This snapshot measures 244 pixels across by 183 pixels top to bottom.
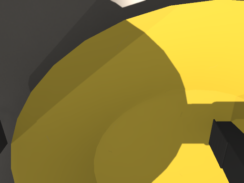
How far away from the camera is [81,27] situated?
0.089 metres

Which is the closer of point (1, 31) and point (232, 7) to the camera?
point (232, 7)

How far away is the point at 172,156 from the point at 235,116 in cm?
3.6

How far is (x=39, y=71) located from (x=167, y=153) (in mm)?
73

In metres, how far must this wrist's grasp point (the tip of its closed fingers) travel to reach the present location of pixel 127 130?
0.012

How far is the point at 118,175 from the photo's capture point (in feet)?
0.401

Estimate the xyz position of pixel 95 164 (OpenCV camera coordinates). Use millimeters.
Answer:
(-14, 38, 119)

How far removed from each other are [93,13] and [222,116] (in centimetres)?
7.2

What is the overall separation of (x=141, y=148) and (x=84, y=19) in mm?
66

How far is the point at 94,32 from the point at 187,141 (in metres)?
0.067

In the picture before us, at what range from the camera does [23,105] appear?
0.107 m

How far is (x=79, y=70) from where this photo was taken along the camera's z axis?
0.082m

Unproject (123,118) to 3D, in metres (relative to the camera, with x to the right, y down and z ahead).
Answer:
(0.001, 0.012, 0.104)

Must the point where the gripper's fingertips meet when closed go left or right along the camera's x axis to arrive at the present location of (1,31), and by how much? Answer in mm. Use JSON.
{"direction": "left", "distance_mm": 41}

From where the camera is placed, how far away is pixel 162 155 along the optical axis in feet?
0.376

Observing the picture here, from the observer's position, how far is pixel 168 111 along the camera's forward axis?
10.2 centimetres

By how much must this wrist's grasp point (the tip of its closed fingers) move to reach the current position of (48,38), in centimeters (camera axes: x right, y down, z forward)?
(-2.3, -3.9, -0.9)

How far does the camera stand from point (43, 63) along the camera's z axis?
97 mm

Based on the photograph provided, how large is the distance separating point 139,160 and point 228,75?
0.060 meters

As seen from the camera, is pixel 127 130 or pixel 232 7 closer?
pixel 232 7

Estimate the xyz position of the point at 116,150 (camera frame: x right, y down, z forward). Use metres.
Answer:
(-0.003, 0.030, 0.114)

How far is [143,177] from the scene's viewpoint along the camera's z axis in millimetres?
122

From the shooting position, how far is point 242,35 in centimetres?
7.6
